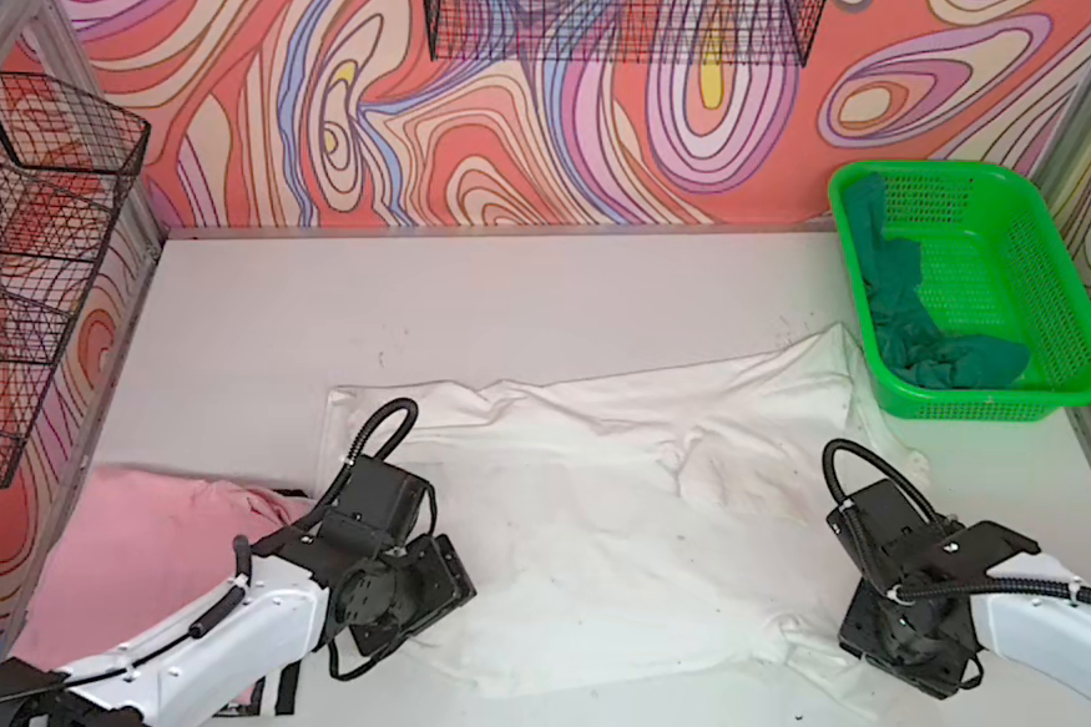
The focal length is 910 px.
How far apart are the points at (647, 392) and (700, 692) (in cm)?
34.4
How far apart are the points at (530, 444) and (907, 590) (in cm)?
47.1
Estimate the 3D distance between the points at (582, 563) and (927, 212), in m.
0.689
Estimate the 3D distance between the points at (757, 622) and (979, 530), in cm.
27.8
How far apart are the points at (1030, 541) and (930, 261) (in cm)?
65.0
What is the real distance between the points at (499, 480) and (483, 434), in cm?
5.7
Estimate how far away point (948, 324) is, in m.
1.141
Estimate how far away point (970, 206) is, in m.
1.220
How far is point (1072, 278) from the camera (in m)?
1.077
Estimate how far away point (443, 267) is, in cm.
128.1
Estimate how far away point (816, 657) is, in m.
0.872
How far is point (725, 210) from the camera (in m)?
1.262
